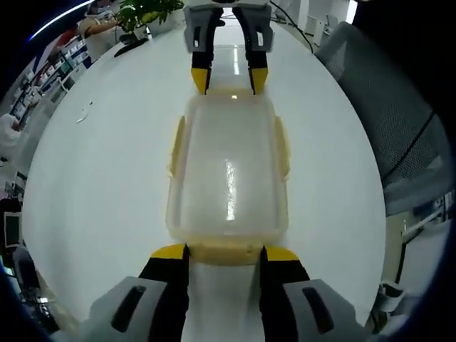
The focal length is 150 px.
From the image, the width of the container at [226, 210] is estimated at 11.5 cm.
